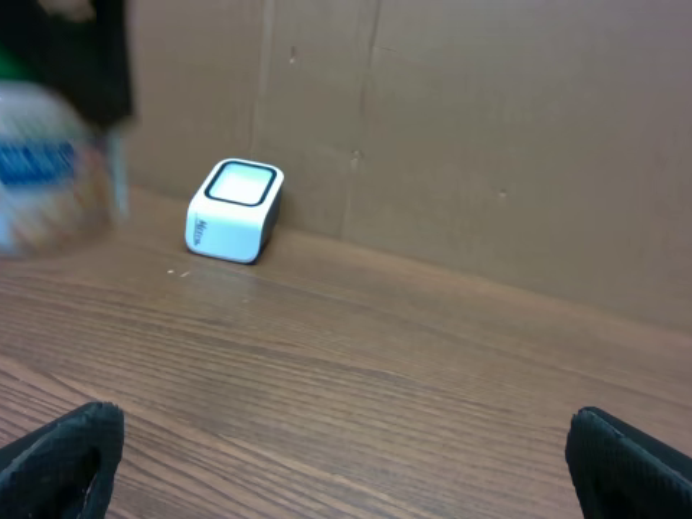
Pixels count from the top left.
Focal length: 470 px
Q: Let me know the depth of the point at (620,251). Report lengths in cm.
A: Roughly 57.0 cm from the viewpoint.
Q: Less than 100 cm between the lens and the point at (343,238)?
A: Yes.
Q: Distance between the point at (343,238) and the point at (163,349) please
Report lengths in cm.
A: Straight line: 33.1 cm.
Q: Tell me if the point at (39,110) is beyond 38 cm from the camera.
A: No.
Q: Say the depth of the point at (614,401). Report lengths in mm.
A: About 427 mm from the camera.
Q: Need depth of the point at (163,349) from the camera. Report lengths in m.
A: It's 0.389 m away.
